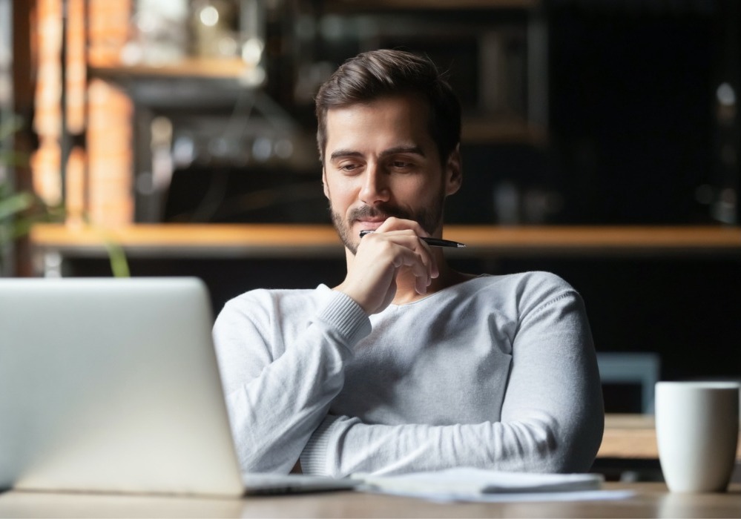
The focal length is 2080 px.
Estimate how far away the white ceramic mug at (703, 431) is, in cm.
233.9
